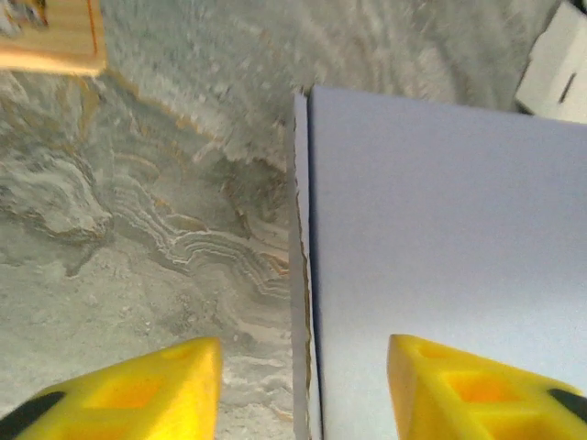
Let me know the depth of pixel 227,168. Answer in millimeters.
Answer:
150
How far is pixel 230,73 to pixel 227,168, in millimeters?
Answer:
38
depth from camera for pixel 536,176
Answer in millimeters.
Answer:
166
